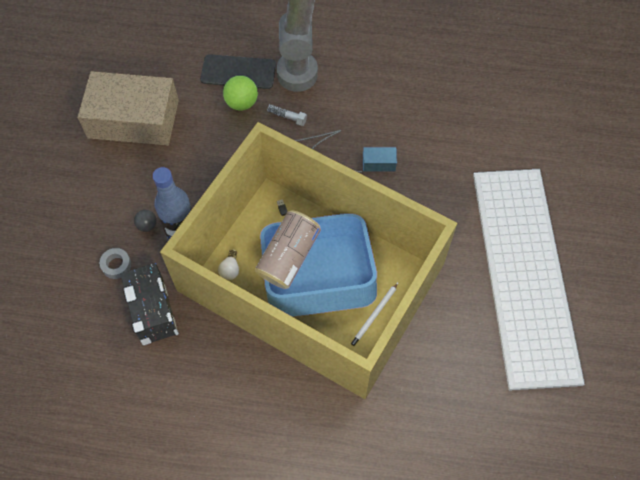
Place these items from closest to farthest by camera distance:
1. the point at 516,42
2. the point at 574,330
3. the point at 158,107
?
the point at 574,330, the point at 158,107, the point at 516,42

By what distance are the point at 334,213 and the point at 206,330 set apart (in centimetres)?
33.2

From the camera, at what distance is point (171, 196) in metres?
1.381

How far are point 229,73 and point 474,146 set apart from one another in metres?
0.532

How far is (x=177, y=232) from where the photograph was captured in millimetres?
1365

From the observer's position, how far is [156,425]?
1393 mm

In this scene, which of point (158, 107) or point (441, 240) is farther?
point (158, 107)

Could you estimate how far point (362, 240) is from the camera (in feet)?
4.973

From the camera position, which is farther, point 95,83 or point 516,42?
point 516,42

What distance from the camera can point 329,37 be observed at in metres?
1.759

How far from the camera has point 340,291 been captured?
1381 millimetres

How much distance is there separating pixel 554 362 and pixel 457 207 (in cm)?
34.8

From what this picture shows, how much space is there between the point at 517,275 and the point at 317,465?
1.644ft

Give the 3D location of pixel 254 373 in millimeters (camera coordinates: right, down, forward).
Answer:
(-116, 236, 1433)

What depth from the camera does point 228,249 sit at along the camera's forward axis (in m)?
1.535

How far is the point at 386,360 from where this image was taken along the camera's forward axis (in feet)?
4.630

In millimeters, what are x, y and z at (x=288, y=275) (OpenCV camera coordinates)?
(-53, 59, 1355)
